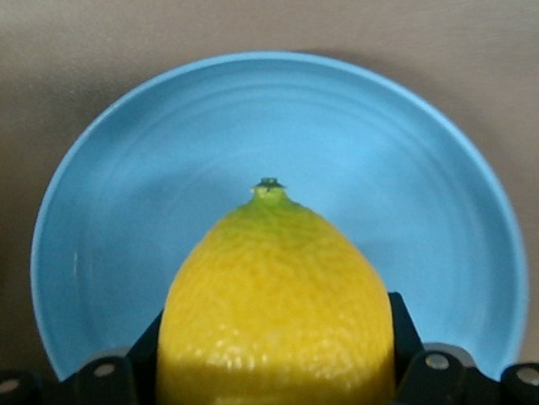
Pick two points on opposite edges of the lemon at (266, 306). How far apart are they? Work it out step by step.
True size: about 5.3 cm
Endpoints: (166, 306), (389, 306)
Size in the image = 389 - 166 = 223 px
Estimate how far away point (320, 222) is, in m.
0.128
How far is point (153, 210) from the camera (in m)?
0.202
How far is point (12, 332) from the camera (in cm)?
22.7
